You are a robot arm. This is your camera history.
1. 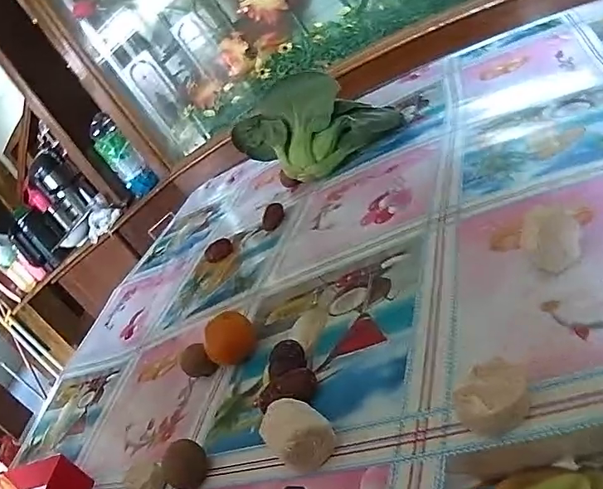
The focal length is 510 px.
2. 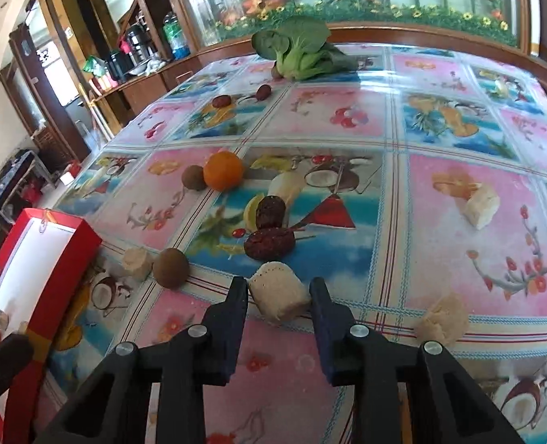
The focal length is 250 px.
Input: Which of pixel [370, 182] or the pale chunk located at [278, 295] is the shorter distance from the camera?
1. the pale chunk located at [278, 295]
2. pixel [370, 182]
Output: 1.
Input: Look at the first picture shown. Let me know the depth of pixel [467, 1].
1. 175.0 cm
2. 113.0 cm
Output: 2.
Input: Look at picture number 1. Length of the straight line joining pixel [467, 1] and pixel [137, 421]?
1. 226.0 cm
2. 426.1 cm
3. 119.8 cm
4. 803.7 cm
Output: 3.
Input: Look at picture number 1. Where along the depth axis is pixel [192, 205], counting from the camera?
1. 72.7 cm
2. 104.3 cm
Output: 1.
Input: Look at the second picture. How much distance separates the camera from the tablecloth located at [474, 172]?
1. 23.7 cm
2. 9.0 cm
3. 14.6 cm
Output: 3.
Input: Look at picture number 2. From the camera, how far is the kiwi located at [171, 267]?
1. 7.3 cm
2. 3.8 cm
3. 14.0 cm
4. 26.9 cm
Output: 3.
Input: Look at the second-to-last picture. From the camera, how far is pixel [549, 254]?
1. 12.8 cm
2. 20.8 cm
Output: 2.
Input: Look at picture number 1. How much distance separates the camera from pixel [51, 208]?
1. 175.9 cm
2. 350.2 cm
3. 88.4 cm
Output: 1.
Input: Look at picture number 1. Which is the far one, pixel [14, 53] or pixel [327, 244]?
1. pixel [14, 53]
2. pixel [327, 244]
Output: 1.
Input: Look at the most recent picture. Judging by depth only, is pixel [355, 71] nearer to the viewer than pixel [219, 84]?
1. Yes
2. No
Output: 1.
